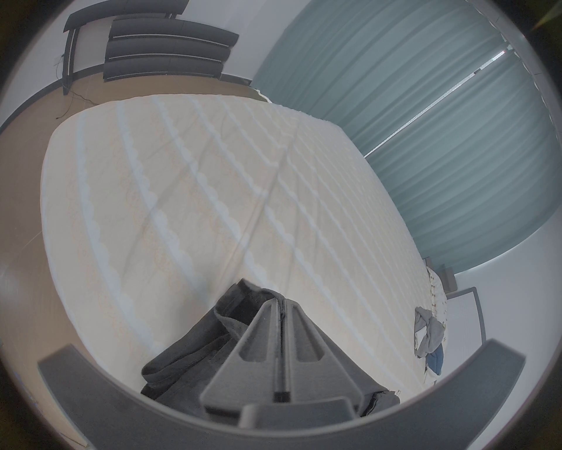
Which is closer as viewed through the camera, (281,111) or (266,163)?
(266,163)

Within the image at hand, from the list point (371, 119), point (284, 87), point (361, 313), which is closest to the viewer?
point (361, 313)

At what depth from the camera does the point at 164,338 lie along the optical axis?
0.340 feet

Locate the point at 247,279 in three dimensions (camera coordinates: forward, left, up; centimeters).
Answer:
(18.2, 4.1, -6.8)

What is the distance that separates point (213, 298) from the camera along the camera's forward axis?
149mm

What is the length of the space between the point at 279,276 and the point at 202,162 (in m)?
0.210

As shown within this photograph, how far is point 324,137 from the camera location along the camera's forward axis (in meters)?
0.642

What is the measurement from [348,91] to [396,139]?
0.628m

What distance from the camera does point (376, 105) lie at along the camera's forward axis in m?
0.981

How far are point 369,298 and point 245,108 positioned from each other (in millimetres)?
599

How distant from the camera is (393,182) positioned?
120.3cm

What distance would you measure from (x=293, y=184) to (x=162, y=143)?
0.841ft

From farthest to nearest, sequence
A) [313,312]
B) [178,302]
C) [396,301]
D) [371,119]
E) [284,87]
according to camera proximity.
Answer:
[284,87] > [371,119] > [396,301] > [313,312] > [178,302]

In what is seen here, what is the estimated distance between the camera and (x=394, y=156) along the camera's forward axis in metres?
1.101

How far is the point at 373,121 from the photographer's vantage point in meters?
1.069

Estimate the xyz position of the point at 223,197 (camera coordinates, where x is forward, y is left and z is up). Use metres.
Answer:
(0.211, 0.082, 0.040)

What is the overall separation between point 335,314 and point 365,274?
162mm

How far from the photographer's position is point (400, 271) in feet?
1.723

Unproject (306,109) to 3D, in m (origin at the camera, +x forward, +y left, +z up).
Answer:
(1.367, -0.286, 1.237)

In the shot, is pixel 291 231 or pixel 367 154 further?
pixel 367 154

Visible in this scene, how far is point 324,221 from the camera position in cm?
32.8

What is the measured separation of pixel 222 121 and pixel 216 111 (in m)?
0.041

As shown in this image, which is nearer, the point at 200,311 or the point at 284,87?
the point at 200,311
